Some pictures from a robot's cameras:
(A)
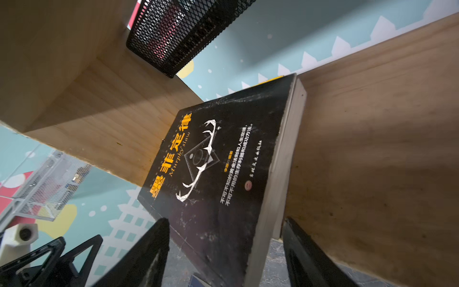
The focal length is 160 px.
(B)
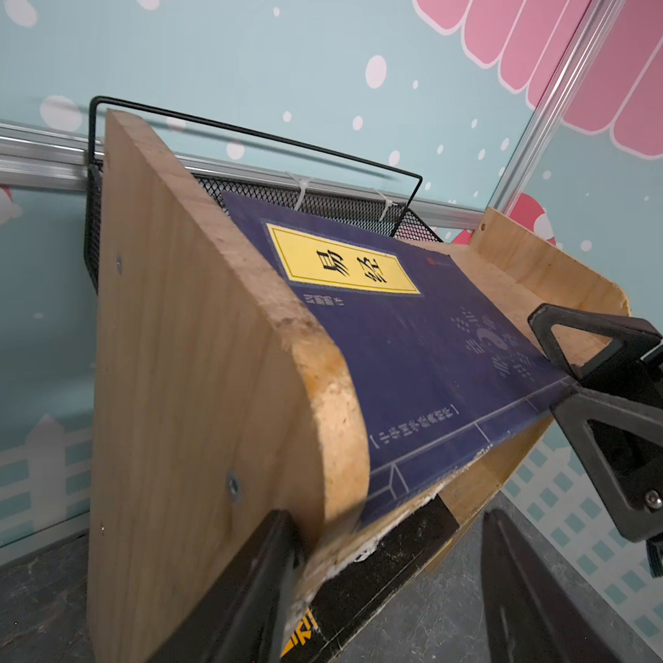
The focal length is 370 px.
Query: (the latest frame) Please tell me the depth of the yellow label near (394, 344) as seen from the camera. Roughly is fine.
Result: Roughly 16 cm
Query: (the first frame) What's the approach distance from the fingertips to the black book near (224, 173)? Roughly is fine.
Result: Roughly 4 cm
